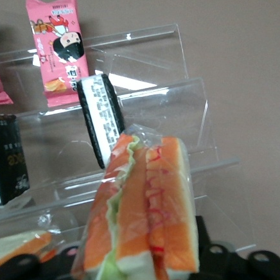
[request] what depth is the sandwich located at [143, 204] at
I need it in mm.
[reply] Approximately 126 mm.
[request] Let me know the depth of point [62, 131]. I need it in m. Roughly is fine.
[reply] Looks like 0.34 m.
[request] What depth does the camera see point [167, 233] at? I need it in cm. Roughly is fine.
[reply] Its depth is about 11 cm.
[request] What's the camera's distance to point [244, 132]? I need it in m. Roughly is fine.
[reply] The camera is 0.34 m from point [244, 132].
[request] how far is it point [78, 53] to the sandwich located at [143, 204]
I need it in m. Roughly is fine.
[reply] I'd say 0.20 m.
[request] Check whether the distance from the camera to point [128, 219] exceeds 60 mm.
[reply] yes
